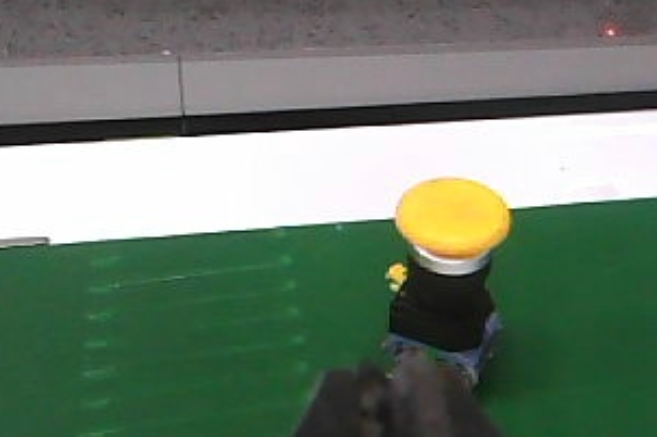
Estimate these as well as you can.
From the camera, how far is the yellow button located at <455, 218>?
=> 35.0 cm
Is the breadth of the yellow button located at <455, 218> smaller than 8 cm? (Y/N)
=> Y
